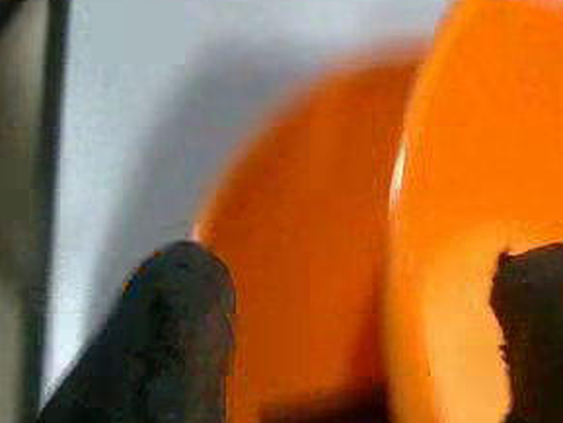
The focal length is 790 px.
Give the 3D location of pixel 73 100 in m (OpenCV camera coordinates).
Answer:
(-0.046, -0.024, 0.175)

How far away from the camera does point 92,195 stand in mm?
171

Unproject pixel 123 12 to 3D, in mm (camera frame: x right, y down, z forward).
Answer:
(-37, -47, 187)

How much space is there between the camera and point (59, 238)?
0.542 ft

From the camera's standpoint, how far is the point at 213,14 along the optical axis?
0.656ft

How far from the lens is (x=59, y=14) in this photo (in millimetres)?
182

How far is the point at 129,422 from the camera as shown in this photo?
6.4 cm

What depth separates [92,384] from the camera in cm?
6.7

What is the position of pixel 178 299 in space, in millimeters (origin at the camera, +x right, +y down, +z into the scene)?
(-10, 9, 79)

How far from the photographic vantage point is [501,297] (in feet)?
0.323

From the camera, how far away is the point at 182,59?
7.52 inches

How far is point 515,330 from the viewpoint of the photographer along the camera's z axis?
9.1 cm
